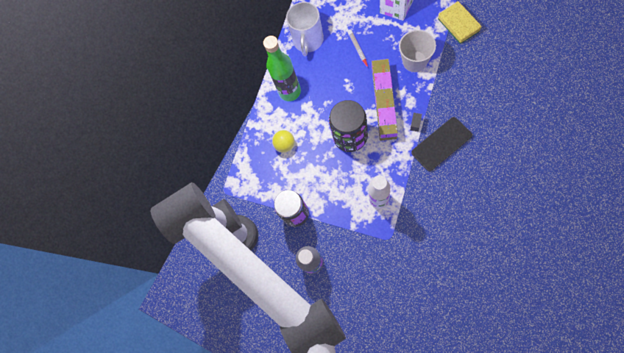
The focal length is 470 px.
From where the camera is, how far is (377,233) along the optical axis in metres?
1.090

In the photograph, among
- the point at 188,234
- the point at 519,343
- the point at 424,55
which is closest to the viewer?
the point at 188,234

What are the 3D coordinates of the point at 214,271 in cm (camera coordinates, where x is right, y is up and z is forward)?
(-23.4, -22.8, 111.7)

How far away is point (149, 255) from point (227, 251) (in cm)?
119.3

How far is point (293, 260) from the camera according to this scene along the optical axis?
1100 mm

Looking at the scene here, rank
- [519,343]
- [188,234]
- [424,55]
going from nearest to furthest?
[188,234] < [519,343] < [424,55]

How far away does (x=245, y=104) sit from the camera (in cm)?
201.1

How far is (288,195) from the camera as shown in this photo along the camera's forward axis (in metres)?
1.030

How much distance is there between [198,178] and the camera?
1.896 metres

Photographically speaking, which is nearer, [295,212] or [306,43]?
[295,212]

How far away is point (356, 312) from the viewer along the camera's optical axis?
104.7 cm

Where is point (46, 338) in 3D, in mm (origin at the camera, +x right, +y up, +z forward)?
(-1087, -665, 1912)

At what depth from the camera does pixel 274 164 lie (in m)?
1.174

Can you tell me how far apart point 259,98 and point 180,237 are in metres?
0.576

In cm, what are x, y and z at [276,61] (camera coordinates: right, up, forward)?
(-8.1, 26.0, 105.4)

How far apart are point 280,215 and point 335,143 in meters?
0.246

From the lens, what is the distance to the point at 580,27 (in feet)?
3.839

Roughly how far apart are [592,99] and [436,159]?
15.73 inches

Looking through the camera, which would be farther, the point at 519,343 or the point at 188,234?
the point at 519,343

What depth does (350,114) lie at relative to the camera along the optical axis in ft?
3.433

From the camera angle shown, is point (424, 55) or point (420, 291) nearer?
point (420, 291)

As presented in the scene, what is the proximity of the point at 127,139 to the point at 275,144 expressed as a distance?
0.524 m

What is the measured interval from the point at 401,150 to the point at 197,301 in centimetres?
60.8
